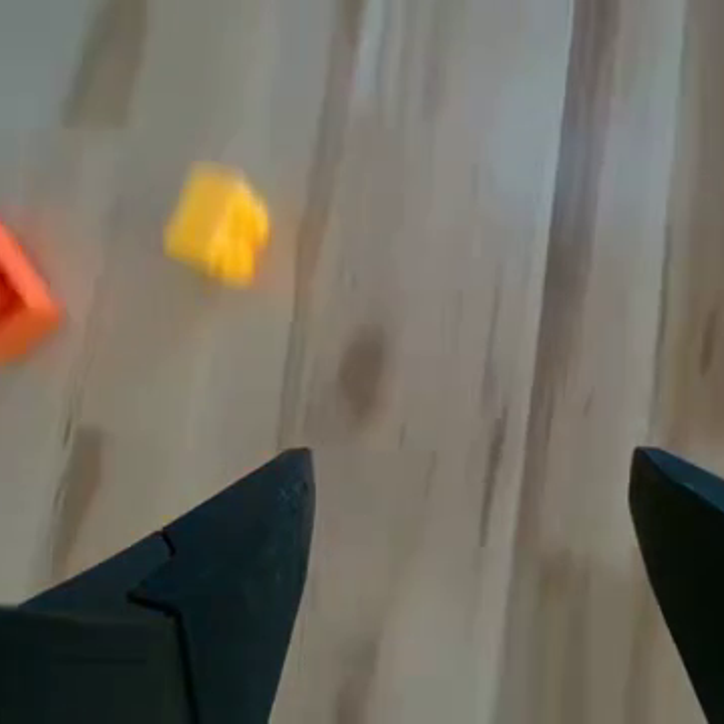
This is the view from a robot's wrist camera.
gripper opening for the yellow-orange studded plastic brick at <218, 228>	0.04 m
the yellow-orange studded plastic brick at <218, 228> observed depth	0.23 m
